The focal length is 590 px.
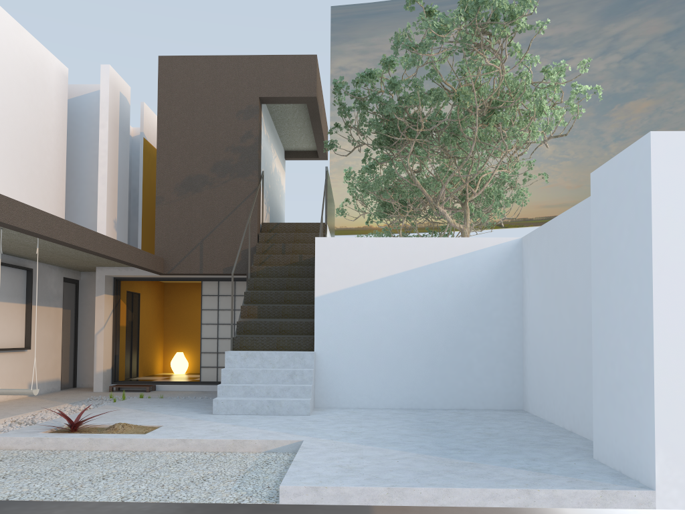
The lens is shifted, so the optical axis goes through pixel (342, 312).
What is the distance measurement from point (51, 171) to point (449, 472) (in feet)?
29.6

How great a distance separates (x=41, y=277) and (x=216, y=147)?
11.9ft

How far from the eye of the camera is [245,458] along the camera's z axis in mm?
5048

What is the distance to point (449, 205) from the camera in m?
15.0

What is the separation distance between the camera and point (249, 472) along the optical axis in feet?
14.9

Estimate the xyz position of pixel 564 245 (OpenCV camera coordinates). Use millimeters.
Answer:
(2307, -700, 6125)

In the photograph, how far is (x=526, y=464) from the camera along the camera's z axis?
438cm

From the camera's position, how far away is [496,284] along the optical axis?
7.73m

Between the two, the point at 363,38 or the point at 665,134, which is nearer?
the point at 665,134

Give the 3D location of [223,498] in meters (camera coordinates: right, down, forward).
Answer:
(-0.77, 1.20, 3.81)

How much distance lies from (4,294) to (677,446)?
8.80 meters

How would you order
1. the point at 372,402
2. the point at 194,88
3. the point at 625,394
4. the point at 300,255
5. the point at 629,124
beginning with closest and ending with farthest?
the point at 625,394 → the point at 372,402 → the point at 300,255 → the point at 194,88 → the point at 629,124

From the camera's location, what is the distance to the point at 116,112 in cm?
1083

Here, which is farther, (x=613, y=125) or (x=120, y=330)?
(x=613, y=125)

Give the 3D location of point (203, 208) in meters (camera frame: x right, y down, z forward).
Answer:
(-2.37, -1.77, 10.04)

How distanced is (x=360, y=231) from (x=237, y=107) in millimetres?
12365

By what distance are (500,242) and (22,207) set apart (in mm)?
5566

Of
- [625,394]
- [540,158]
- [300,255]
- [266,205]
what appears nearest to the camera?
[625,394]

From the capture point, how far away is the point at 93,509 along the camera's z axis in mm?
5724

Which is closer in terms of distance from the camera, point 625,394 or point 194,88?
point 625,394

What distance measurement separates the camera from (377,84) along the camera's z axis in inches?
878

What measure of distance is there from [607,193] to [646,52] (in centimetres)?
1787

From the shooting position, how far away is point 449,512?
224 inches
